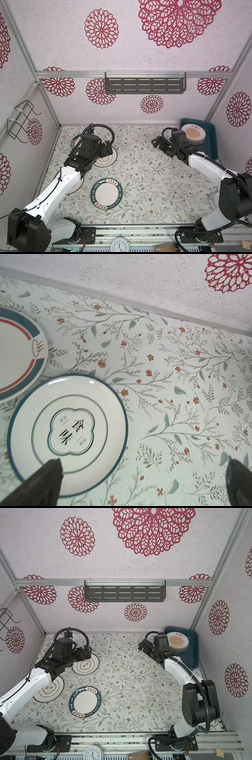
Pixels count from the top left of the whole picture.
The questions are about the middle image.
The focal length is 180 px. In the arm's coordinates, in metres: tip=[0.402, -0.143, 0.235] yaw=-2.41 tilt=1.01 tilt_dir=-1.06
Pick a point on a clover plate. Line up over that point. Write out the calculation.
Clover plate: pixel (67, 433)
Where the gripper would land: (95, 472)
Gap right in the image ≈ -0.052 m
Gap up in the image ≈ 0.054 m
Image right, in the arm's axes = (cos(yaw), sin(yaw)) = (cos(-2.41), sin(-2.41)) = (-0.744, -0.668)
Image up, in the arm's axes = (-sin(yaw), cos(yaw)) = (0.668, -0.744)
Move = gap right × image right + gap up × image up = -0.052 × (-0.744, -0.668) + 0.054 × (0.668, -0.744) = (0.075, -0.005) m
New position = tip + move = (0.402, -0.143) + (0.075, -0.005) = (0.477, -0.148) m
Distance to move = √(0.075² + (-0.005)²) = 0.075 m
Already lined up (within 0.02 m)? 0.075 ≥ 0.02, so no
